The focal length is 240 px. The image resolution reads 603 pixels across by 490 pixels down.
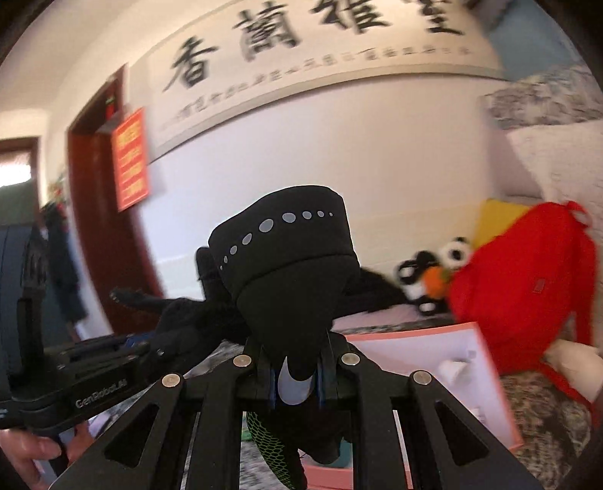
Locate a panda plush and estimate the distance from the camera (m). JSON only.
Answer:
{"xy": [438, 272], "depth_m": 0.633}

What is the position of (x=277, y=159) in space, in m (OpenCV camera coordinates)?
(-0.093, -0.333, 0.866)

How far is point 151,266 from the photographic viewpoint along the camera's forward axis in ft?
3.616

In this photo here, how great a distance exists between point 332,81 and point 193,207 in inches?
31.67

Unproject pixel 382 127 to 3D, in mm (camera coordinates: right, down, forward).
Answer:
(302, -439, 762)

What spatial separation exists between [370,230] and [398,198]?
0.165 meters

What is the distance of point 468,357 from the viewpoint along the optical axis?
0.397 m

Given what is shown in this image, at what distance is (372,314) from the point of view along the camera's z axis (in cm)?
75.9

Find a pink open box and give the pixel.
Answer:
[488,363]

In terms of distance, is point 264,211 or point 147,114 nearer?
point 264,211

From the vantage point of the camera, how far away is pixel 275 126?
83.7 cm

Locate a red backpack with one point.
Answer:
(530, 287)

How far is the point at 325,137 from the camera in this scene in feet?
2.665

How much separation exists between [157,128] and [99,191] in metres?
0.657

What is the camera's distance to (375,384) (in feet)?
0.207

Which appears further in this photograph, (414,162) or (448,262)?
(414,162)

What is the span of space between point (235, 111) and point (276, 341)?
102.6 cm

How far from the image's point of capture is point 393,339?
456 millimetres

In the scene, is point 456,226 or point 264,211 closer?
point 264,211

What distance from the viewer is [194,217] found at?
0.988 metres
